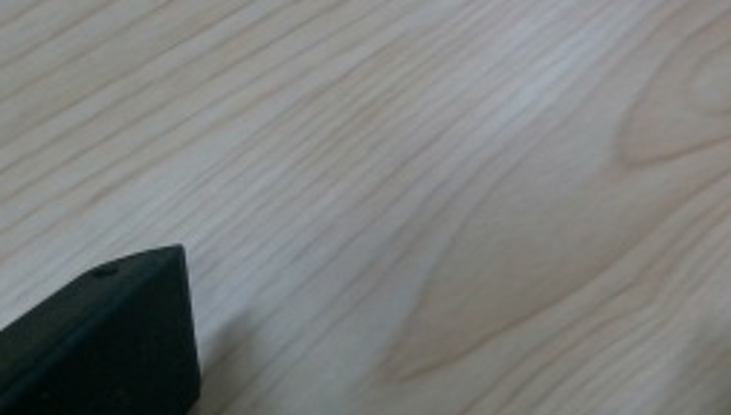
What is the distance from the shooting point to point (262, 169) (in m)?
0.116

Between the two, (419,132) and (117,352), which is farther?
(419,132)

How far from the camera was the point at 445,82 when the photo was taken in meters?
0.122

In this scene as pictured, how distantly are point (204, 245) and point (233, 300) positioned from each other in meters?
0.012

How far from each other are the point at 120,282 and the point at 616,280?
75 mm

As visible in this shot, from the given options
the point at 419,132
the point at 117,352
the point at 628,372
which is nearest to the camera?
the point at 117,352

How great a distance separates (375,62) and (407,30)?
10 millimetres

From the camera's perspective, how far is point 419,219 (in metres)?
0.110

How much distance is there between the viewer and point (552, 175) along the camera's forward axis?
11.1 centimetres

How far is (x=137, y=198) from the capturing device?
11.6cm

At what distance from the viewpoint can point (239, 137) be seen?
0.120m

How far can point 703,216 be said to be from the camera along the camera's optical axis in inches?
4.16

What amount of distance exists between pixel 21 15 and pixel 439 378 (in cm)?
11.0

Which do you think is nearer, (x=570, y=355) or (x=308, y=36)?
(x=570, y=355)

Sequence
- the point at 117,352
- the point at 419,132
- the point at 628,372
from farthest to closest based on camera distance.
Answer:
the point at 419,132 > the point at 628,372 > the point at 117,352

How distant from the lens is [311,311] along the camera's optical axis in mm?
104

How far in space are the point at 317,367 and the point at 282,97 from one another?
52 mm

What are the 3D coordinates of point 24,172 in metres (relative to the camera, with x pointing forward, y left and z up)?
(0.120, 0.060, 0.006)

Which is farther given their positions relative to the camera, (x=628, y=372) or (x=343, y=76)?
(x=343, y=76)

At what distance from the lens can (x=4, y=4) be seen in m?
0.138

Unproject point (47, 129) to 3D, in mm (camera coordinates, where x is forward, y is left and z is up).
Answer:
(124, 58, 14)

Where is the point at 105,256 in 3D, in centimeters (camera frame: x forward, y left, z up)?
(11.2, 4.3, -0.9)

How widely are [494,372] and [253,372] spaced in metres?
0.038
